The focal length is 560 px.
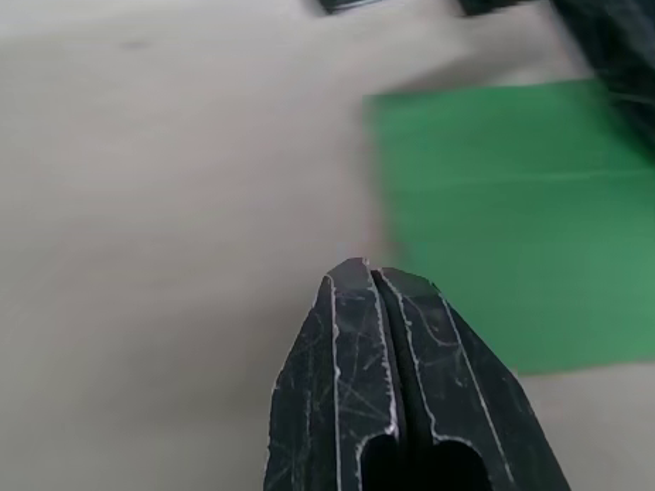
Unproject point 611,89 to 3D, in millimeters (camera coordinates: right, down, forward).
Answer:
(60, -33, 114)

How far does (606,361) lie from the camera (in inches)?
3.43

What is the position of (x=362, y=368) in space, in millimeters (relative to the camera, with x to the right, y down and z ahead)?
(4, 14, 65)

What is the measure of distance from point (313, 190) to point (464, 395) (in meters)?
0.060

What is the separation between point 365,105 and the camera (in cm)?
12.6

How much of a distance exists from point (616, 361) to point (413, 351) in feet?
0.131

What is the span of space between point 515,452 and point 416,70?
95 millimetres

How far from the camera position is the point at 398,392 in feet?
0.211

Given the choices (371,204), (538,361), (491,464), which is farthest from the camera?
(371,204)

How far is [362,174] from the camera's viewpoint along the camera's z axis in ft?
0.377

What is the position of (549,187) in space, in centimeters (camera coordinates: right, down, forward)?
(4.4, -1.1, 10.8)

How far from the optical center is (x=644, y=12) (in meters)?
0.102

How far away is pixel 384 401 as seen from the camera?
62 mm

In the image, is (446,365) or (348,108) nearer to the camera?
(446,365)

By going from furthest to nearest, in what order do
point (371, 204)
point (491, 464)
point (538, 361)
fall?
point (371, 204)
point (538, 361)
point (491, 464)

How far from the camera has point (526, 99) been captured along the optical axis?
0.400 feet

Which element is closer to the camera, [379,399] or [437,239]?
[379,399]

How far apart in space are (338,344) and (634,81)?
0.086 m

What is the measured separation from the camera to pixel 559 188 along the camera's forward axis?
10.7cm

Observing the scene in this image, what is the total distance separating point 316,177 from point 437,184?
25 millimetres

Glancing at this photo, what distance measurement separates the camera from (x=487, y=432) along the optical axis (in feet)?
0.200

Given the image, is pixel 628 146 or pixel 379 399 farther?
pixel 628 146
